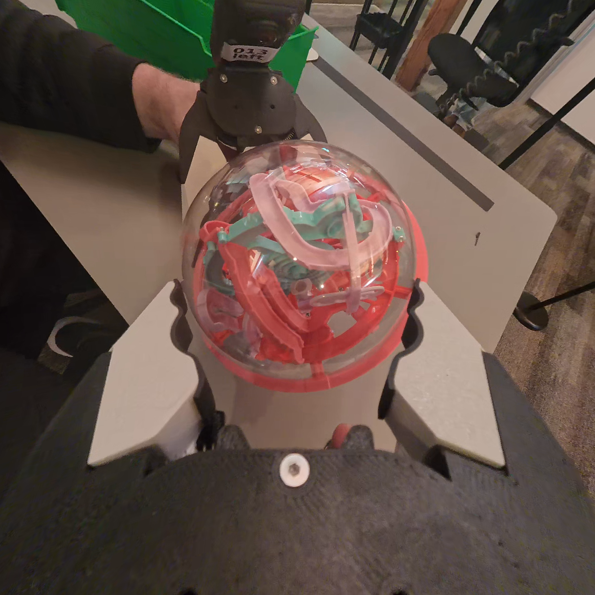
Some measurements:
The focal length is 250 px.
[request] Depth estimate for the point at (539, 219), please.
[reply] 503 mm.
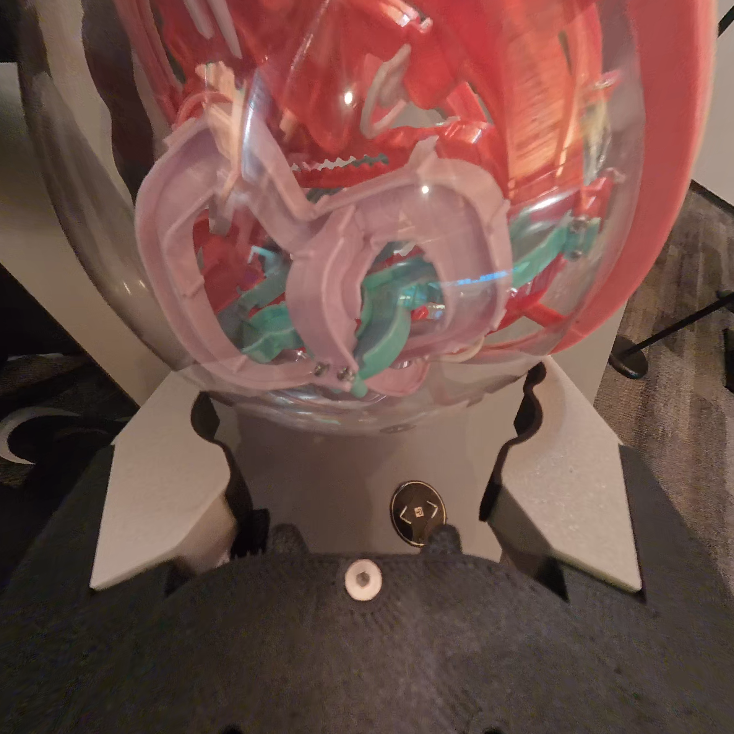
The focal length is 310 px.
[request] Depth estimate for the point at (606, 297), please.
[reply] 78 mm.
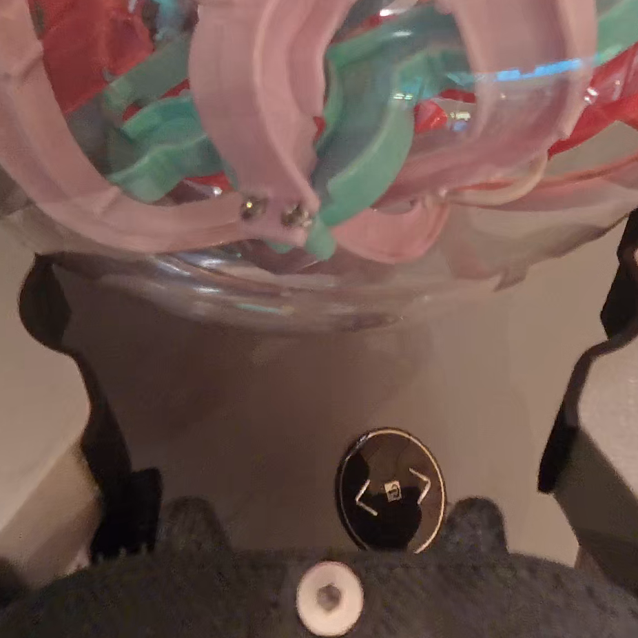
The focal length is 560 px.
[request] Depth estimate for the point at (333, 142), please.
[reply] 66 mm.
